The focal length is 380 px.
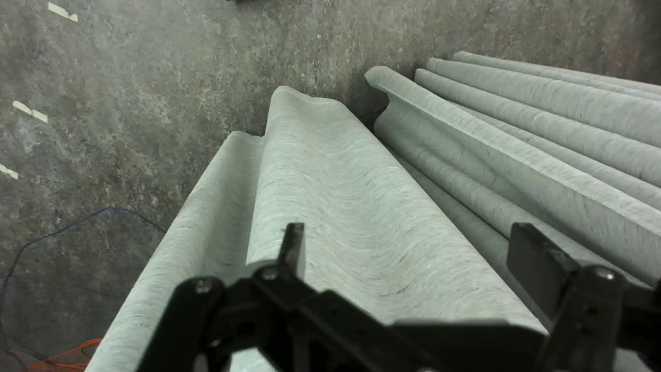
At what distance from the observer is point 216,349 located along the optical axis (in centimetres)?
10.6

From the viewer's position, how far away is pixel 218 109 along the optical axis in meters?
1.58

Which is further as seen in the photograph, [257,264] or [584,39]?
[584,39]

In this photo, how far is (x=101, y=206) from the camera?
166.5 cm

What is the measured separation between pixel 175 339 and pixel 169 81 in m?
1.62

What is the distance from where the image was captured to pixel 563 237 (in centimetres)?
50.3

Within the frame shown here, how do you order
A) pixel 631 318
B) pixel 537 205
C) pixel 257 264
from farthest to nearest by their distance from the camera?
1. pixel 537 205
2. pixel 257 264
3. pixel 631 318

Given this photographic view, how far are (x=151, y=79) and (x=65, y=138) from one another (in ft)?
1.45

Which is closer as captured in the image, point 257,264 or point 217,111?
point 257,264

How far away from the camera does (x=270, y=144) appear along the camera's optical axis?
794 millimetres

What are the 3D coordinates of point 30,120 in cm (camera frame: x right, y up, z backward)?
(-121.2, 26.8, -152.6)

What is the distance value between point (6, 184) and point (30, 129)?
0.27 meters

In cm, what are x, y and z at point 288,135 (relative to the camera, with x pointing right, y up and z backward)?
(-9.4, 11.2, -82.0)

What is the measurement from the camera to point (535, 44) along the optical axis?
165.3 centimetres

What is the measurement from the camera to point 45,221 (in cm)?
166.4

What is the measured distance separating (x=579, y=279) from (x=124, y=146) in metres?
1.76

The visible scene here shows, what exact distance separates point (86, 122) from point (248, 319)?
1.76 m

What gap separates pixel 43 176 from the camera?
1603 millimetres

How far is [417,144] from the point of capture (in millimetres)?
1068

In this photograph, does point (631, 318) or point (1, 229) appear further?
point (1, 229)

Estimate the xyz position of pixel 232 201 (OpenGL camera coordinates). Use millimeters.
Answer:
(-237, -36, -903)

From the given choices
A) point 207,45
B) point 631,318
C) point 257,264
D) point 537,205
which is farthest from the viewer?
point 207,45

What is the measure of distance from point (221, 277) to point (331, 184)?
0.26 metres
